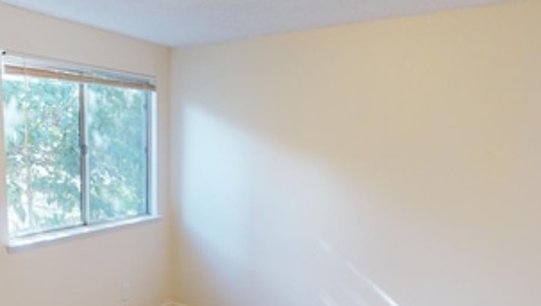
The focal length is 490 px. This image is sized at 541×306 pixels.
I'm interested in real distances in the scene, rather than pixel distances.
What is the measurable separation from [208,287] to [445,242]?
1.78 metres

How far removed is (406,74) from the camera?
3.21m

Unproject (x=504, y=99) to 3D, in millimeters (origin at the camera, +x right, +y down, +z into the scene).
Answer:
(1219, -268, 2997)

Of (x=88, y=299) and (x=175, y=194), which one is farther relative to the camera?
(x=175, y=194)

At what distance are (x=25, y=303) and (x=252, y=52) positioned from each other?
2303mm

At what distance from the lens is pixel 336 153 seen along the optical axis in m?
3.41

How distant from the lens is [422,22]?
10.4 ft

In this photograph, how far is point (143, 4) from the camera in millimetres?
2650

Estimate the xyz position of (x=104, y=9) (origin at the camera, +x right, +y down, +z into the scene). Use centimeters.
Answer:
(-96, -81, 274)

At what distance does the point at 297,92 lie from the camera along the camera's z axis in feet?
11.5

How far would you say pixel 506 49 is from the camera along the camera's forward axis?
2991 mm

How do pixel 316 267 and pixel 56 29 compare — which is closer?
pixel 56 29

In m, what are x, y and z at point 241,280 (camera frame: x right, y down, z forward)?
(-0.24, 0.99, 3.73)

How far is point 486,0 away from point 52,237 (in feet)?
9.14

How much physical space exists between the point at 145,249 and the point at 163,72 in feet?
4.64

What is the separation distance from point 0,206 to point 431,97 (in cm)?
259

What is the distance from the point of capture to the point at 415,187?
10.5 ft

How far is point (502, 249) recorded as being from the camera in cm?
301

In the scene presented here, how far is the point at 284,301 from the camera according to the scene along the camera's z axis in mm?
3583

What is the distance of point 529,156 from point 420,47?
0.85 m

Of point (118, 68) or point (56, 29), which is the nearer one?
point (56, 29)
